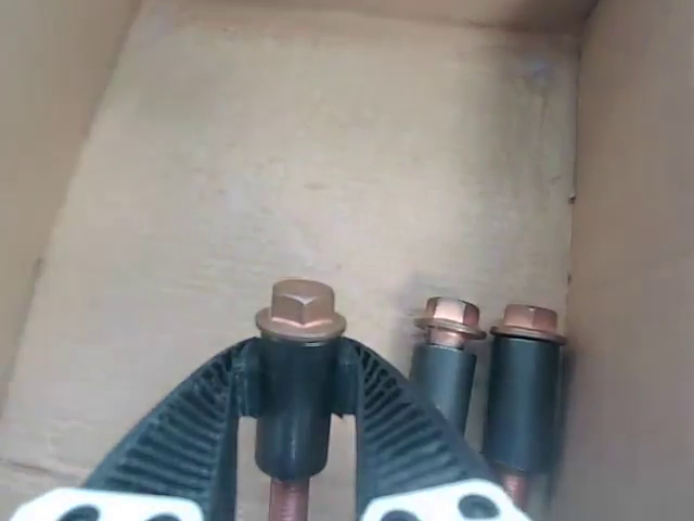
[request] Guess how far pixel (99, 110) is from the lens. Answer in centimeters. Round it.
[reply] Estimated at 20 centimeters.
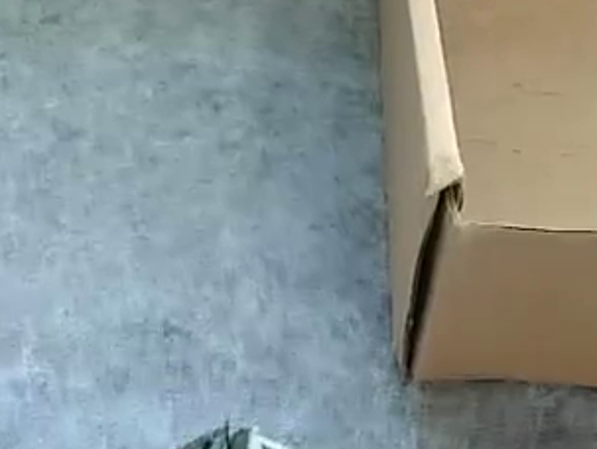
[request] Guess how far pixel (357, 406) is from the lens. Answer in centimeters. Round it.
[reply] Estimated at 21 centimeters.
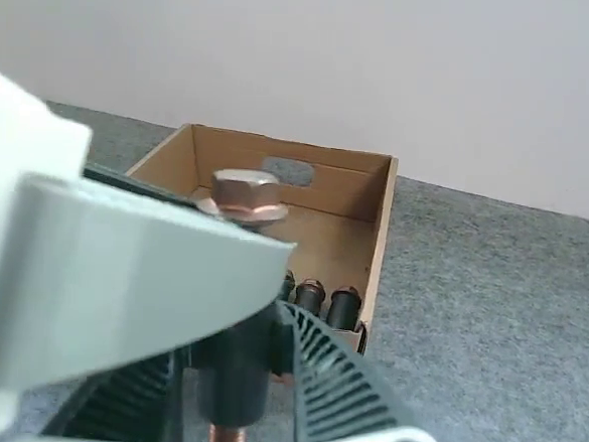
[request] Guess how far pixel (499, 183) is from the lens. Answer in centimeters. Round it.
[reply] Estimated at 43 centimeters.
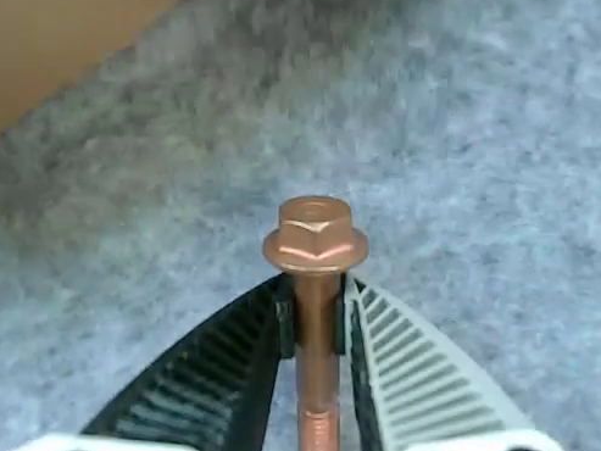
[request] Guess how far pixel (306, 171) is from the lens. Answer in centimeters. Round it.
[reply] Estimated at 13 centimeters.
